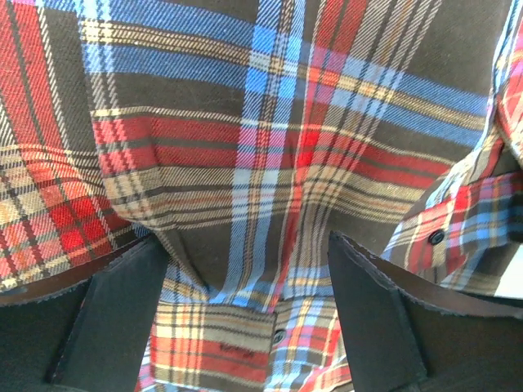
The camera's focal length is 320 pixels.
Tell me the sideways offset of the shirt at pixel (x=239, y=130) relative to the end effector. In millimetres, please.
Left by 2 mm.
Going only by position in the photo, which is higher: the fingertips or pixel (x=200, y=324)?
The fingertips.
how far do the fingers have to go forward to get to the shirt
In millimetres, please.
15 mm.
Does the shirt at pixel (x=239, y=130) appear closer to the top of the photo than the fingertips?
Yes.
